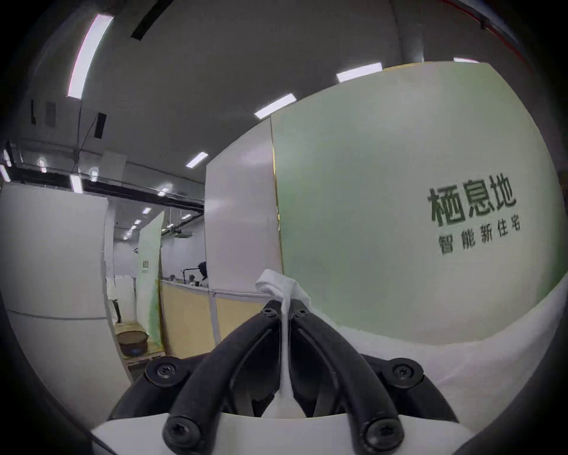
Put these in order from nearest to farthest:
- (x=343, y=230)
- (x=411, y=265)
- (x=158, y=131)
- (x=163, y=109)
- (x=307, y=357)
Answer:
(x=307, y=357) → (x=411, y=265) → (x=343, y=230) → (x=163, y=109) → (x=158, y=131)

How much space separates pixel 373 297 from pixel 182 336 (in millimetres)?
1229

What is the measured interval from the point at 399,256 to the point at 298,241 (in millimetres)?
268

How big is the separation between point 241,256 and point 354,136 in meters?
0.544

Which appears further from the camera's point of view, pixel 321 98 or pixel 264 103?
pixel 264 103

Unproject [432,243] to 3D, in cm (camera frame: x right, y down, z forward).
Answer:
(33.2, 3.4, 28.1)

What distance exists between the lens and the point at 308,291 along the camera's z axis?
0.434 m

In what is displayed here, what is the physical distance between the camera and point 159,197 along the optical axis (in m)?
4.485

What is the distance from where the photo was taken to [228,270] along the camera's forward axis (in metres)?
0.636

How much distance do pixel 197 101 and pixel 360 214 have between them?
4727 mm

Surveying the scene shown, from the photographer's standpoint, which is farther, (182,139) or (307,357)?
(182,139)

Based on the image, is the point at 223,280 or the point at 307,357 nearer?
the point at 307,357

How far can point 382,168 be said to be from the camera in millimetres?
364

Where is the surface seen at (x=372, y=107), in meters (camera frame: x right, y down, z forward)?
(0.270, -0.372, 0.384)

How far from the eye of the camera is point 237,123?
4136 millimetres

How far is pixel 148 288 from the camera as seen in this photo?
1297 millimetres

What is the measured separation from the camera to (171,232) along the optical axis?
21.973ft

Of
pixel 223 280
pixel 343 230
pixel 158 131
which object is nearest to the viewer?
pixel 343 230

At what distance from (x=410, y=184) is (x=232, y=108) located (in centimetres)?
474.8

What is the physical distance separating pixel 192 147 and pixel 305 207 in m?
5.724

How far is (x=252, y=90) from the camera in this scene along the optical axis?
3152mm

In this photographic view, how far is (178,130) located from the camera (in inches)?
146.84

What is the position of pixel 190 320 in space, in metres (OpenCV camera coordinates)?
(-0.561, 0.550, 0.804)
